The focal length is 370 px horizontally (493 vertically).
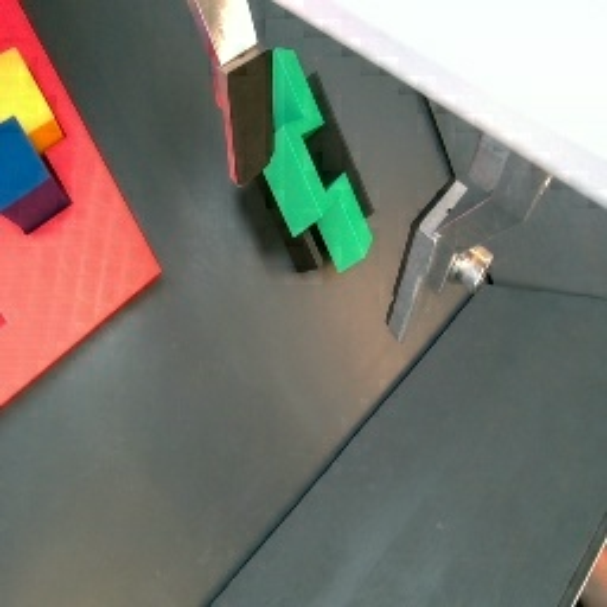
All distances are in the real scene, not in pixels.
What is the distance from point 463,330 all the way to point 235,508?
1.008ft

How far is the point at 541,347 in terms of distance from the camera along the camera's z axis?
0.436 meters

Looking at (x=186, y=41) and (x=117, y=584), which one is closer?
(x=117, y=584)

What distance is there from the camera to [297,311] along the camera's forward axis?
0.388 m

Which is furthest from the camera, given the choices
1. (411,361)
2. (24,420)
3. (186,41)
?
(411,361)

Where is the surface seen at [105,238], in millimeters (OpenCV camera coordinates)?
(-140, -37, 271)

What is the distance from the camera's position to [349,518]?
368 mm

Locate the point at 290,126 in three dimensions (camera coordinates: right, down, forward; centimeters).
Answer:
(-0.5, -10.7, 29.5)

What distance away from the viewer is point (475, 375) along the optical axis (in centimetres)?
42.7

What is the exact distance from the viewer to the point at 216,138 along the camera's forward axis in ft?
1.174

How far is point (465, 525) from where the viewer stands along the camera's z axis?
1.170ft

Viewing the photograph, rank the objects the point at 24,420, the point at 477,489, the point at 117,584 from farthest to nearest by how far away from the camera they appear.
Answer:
the point at 477,489, the point at 117,584, the point at 24,420

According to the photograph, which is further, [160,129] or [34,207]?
[160,129]

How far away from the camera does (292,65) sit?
34.2 centimetres

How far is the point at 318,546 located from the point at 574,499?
25.2cm

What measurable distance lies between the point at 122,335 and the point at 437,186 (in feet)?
1.253

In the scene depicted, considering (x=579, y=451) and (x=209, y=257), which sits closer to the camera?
(x=209, y=257)

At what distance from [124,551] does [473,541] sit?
12.55 inches

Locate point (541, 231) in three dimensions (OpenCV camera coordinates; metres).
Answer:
(0.305, -0.070, 0.457)

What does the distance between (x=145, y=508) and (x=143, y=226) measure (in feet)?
0.619

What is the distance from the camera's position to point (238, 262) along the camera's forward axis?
36.4 centimetres

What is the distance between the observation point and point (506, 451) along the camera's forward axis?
386 millimetres

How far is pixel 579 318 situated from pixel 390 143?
0.284m
